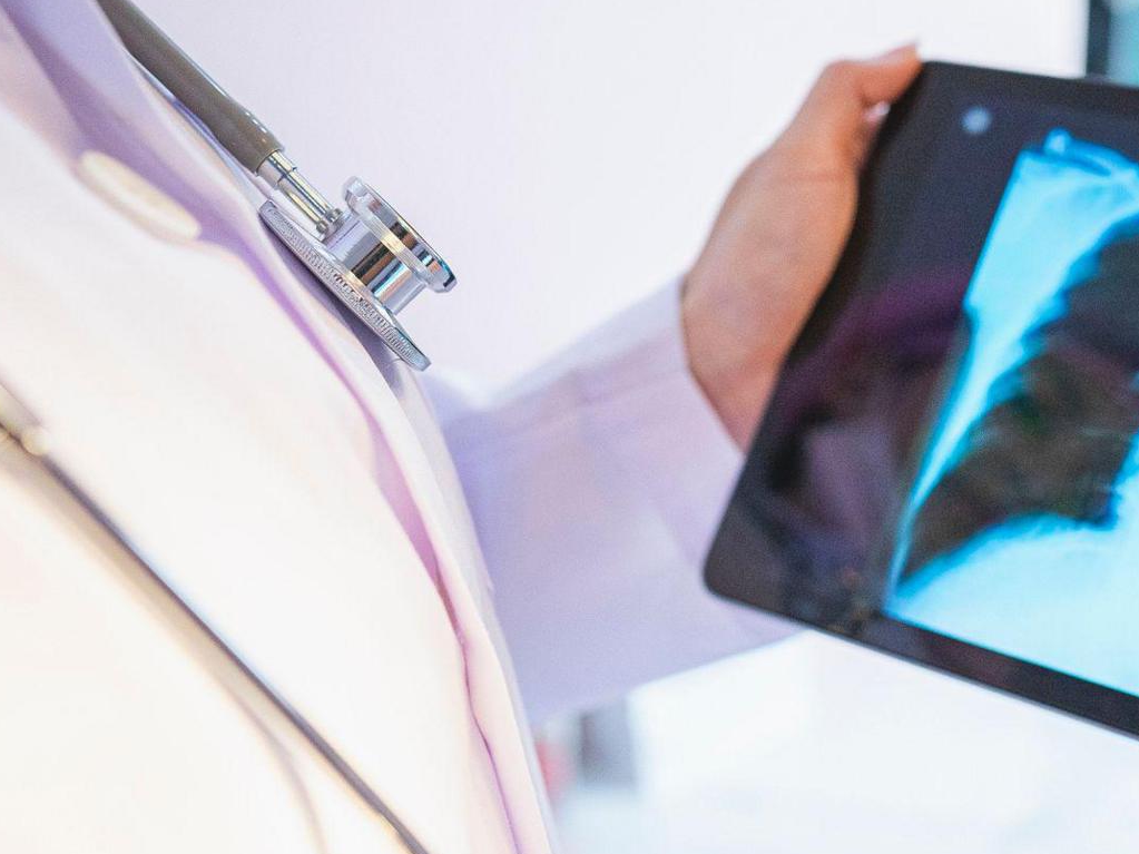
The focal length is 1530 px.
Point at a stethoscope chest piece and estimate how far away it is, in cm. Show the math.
Position in the image: (363, 257)
Edges: (262, 173), (426, 357)
Size in pixels = sqrt((426 - 262)**2 + (357 - 173)**2) = 246 px
Actual size ~ 5.4 cm
Distance = focal length * actual size / size in pixels = 1530 * 5.4 / 246 = 33.6 cm
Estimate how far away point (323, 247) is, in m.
0.335
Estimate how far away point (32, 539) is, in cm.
22.4
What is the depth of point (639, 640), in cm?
46.0
